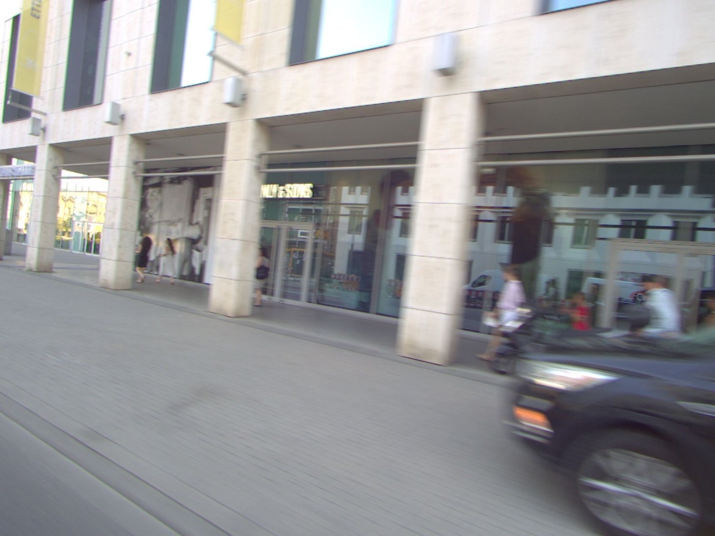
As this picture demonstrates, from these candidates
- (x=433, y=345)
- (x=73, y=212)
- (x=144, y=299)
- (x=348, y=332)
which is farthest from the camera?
(x=73, y=212)

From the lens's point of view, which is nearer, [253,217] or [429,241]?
[429,241]

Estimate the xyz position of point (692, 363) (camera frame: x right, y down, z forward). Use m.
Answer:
(2.00, 0.55, 2.57)

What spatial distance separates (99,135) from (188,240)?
4245 mm

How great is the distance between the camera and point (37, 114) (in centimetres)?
1533

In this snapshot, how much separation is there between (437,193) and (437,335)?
7.30 ft

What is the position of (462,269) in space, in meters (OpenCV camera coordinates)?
(1.73, 0.02, 7.20)

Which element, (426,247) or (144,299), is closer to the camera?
(426,247)

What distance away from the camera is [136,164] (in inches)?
500

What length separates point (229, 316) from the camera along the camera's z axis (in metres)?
9.80

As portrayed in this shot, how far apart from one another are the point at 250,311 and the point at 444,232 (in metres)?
5.14

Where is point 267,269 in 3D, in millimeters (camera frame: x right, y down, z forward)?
(-2400, 48, 11963)

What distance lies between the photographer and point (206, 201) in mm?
15704

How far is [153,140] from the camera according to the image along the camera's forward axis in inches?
506

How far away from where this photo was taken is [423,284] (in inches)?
287

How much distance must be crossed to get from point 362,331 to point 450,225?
3.58m

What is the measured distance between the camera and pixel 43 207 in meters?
15.4

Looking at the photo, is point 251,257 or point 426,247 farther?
point 251,257

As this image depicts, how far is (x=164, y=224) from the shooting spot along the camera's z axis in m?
17.0

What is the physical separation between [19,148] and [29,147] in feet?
2.70

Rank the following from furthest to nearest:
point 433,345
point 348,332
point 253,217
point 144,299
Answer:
point 144,299 → point 253,217 → point 348,332 → point 433,345

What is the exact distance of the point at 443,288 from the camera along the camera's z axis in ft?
23.3

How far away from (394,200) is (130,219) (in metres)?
8.15
